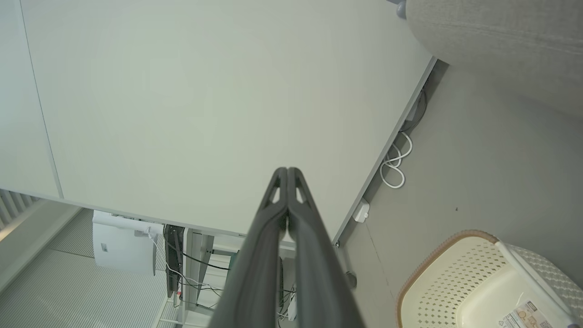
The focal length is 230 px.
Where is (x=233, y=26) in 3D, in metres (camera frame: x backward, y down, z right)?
(-0.581, -0.367, -0.154)

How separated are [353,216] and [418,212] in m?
0.335

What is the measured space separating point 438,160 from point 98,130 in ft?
3.508

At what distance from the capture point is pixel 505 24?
18.2cm

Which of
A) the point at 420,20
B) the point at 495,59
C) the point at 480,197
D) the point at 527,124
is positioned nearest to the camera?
the point at 495,59

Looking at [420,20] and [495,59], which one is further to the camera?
[420,20]

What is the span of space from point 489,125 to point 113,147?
1.104m

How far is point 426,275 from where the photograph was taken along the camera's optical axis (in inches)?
17.18

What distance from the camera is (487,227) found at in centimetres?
47.0

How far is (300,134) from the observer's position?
75.2cm

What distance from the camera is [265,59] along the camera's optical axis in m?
0.627

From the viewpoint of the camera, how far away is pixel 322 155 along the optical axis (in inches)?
31.42

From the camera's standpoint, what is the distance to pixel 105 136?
0.717 meters

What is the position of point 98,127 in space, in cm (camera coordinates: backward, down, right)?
(-70.0, -11.8, -63.1)

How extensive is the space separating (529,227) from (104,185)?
123.5 cm

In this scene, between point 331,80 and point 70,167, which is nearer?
point 331,80

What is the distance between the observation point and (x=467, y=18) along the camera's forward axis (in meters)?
0.224

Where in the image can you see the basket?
[473,282]
